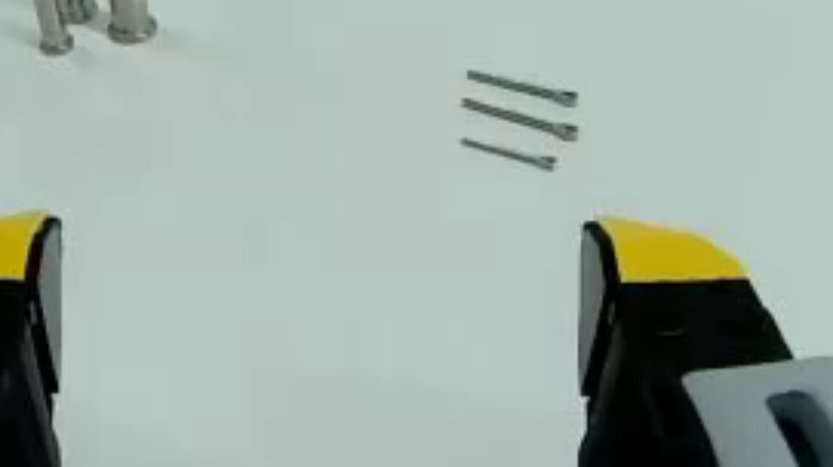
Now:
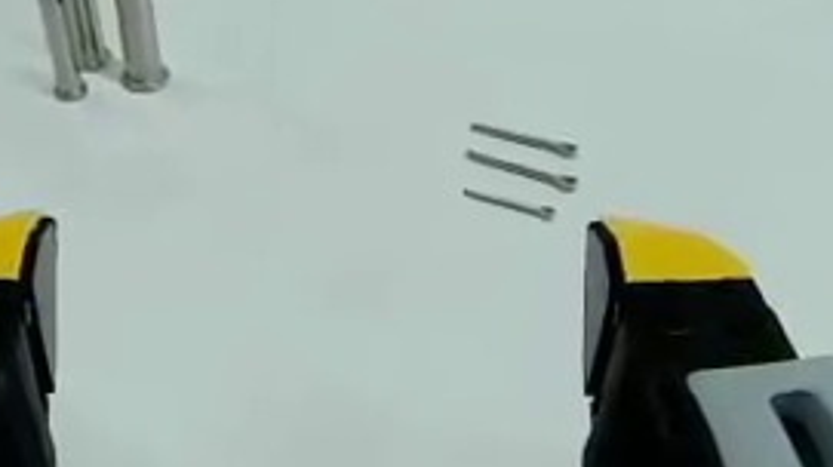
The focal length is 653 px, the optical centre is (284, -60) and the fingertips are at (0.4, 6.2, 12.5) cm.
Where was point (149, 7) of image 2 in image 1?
out of view
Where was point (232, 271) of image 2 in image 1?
[226, 230]
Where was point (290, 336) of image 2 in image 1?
[287, 298]
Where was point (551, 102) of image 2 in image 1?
[548, 48]
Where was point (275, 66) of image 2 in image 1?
[266, 15]
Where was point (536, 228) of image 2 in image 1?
[536, 178]
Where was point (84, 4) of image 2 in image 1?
out of view
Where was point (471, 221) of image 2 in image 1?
[469, 173]
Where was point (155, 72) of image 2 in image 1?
[143, 23]
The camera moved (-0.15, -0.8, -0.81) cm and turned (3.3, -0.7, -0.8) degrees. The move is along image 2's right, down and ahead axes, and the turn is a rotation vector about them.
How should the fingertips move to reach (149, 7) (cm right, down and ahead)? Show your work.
Same point in image 1: out of view, so can't triangulate
Depth ~ 32.7 cm
Right of the camera = (x - centre x) * depth / focal length = (149 - 284) * 32.7 / 653 = -6.8 cm
Down from the camera = (y - centre y) * depth / focal length = (7 - (-60)) * 32.7 / 653 = 3.4 cm
From the fingertips = (right, down, depth) - fingertips = (-6.8, 3.4, 32.7) - (0.4, 6.2, 12.5) = (-7.2, -2.8, 20.2) cm
Would closing now pinch that exact spot? no
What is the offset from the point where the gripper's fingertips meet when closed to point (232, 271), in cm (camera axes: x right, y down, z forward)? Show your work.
Same point in image 1: (226, 230)
Lens distortion: too large to triangulate
Depth ~ 21.7 cm
Right of the camera ~ -1.9 cm
Down from the camera ~ 12.2 cm
From the fingertips = (right, down, depth) - fingertips = (-1.9, 12.2, 21.7) - (0.4, 6.2, 12.5) = (-2.3, 6.0, 9.2) cm
Would closing now pinch that exact spot? no
